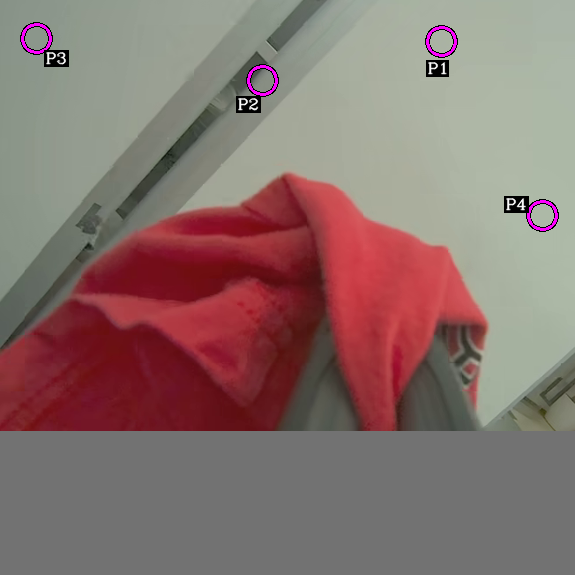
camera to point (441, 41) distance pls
50.4 cm
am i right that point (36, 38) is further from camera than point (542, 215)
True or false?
false
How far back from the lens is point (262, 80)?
49.3 cm
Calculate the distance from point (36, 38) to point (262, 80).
20.9 cm
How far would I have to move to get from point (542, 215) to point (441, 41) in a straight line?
39.0 cm
